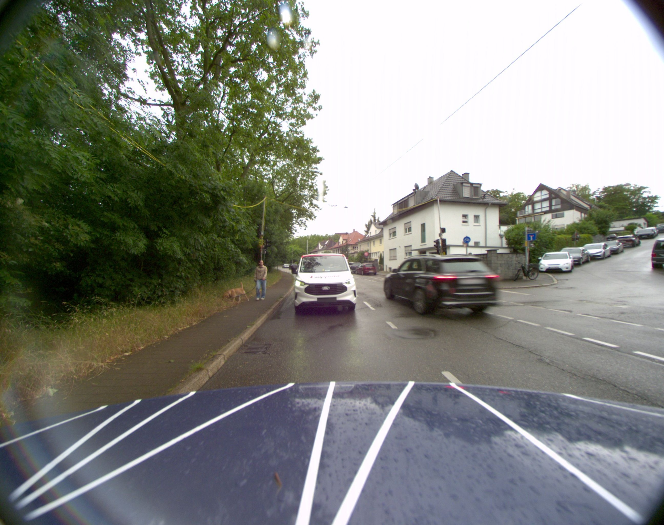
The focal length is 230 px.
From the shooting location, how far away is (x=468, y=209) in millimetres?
24603

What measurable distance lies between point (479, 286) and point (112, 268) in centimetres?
856

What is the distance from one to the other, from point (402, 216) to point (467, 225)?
26.0ft

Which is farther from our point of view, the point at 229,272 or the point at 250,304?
the point at 229,272

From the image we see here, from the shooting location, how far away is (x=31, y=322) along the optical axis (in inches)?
192

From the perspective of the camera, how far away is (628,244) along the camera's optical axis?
101 feet

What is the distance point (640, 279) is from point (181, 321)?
21.5 metres

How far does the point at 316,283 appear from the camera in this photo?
6.90m

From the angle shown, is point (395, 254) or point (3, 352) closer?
point (3, 352)

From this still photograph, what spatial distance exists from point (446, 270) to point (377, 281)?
42.9 feet

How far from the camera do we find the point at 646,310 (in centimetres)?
691

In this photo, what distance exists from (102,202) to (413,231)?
27531 mm

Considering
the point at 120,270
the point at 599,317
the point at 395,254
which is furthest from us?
the point at 395,254

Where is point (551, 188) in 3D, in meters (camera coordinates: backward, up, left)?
(-51.32, 16.90, -48.06)

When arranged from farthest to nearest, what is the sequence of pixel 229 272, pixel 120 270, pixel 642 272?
pixel 642 272, pixel 229 272, pixel 120 270

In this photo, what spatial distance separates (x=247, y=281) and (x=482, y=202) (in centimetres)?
2443

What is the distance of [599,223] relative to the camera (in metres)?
35.0

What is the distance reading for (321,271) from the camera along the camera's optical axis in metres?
8.05

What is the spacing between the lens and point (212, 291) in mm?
9475

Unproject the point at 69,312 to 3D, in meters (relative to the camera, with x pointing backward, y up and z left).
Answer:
(-5.09, -1.04, 5.77)

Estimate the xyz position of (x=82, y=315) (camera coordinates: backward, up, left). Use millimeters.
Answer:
(-5232, -1134, 5633)

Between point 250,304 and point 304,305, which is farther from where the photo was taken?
point 250,304

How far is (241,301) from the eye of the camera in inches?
365
